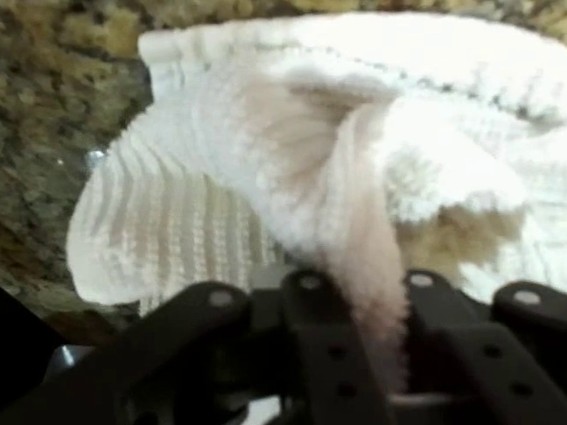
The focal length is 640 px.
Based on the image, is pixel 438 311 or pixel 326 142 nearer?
pixel 438 311

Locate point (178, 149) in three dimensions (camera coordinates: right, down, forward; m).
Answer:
(-0.028, -0.017, 0.167)

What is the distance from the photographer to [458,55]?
0.481 feet

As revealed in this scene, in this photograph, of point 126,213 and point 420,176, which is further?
point 126,213

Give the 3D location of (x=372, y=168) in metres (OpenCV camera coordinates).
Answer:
(0.018, -0.009, 0.136)

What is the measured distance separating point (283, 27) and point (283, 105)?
19 millimetres

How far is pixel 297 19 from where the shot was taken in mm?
150

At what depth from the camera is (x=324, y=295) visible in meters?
0.13

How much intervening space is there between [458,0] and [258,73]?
4.7 cm

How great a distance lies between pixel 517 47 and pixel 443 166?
0.03 meters

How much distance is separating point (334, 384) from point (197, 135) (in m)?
0.09

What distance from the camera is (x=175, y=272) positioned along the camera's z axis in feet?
0.53

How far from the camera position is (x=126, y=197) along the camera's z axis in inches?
6.74

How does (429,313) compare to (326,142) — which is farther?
(326,142)

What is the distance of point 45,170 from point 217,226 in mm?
102

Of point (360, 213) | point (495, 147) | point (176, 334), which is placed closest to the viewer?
point (176, 334)

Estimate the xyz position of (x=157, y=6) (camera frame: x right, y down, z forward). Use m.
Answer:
(-0.032, -0.052, 0.160)

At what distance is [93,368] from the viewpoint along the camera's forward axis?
3.89 inches

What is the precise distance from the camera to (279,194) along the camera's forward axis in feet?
0.47

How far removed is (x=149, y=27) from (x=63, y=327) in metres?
0.26

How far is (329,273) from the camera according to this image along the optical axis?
13.3 centimetres

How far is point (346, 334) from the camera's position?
10.5 centimetres

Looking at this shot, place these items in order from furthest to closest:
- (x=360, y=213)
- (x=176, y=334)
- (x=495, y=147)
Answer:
1. (x=495, y=147)
2. (x=360, y=213)
3. (x=176, y=334)
